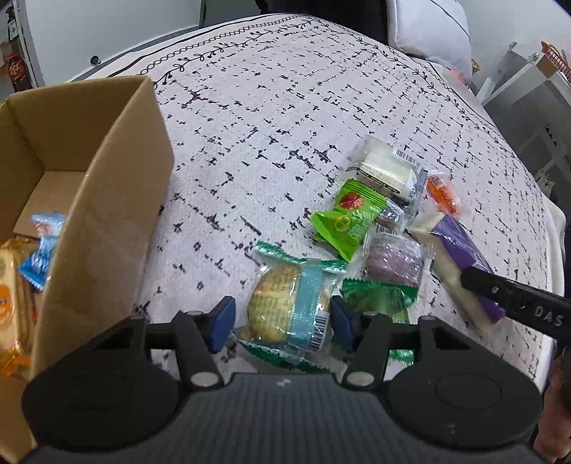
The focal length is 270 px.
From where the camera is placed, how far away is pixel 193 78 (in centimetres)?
25.7

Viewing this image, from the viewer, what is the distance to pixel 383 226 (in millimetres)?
201

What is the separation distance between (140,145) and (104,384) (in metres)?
0.119

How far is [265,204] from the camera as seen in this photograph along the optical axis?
0.671 ft

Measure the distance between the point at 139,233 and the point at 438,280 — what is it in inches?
8.84

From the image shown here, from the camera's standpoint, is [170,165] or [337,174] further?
[337,174]

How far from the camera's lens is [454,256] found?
7.22 inches

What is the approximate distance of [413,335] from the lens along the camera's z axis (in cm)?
8.5

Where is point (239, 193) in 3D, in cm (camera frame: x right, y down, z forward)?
(-3.4, -3.4, 20.3)

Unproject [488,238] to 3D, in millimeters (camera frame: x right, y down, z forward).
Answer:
(226, 1, 229)

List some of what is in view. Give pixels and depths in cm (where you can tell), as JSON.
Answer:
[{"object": "orange sweet", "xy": [443, 190], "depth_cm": 22.9}, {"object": "open cardboard box", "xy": [106, 199], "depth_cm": 9.9}, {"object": "dark green wrapper", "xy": [378, 296], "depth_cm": 15.3}, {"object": "patterned tablecloth", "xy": [285, 125], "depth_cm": 24.7}, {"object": "golden packet", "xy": [14, 303]}, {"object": "teal band", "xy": [307, 302]}]

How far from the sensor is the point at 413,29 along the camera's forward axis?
0.357m

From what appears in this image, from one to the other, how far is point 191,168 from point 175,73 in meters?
0.155

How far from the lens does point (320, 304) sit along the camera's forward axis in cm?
14.0

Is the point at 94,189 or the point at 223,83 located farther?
the point at 223,83

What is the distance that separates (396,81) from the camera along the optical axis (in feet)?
1.136

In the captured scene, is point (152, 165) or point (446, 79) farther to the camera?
point (446, 79)

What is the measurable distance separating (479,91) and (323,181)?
0.825 meters
